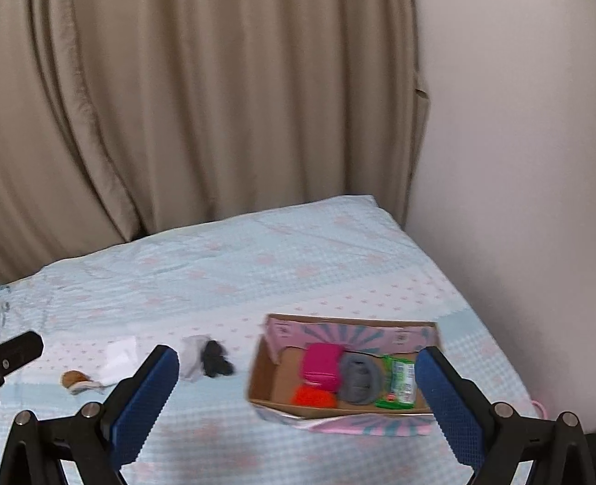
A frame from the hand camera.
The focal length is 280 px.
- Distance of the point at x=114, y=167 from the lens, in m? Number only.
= 0.764
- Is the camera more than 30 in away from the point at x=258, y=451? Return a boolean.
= False
